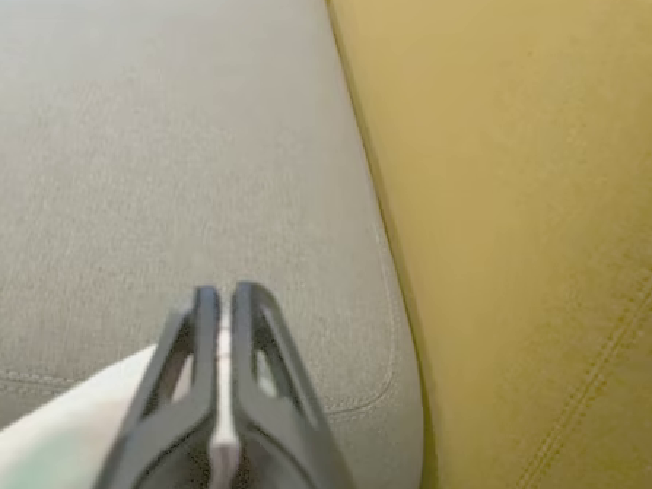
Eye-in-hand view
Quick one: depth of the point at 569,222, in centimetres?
36.4

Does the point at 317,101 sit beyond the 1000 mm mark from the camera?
no

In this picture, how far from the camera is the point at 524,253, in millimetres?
397

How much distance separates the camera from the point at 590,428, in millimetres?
354

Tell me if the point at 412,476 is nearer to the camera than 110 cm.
yes

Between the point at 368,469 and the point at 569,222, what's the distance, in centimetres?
18.3

